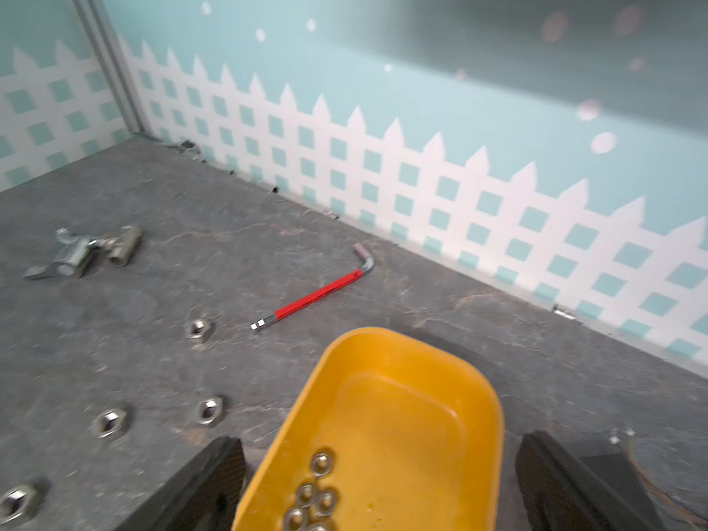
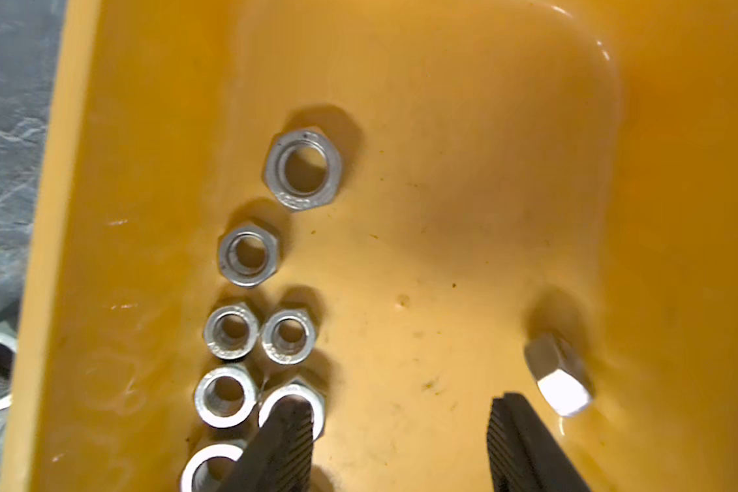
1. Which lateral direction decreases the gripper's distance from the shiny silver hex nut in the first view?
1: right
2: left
2
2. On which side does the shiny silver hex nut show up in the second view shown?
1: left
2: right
2
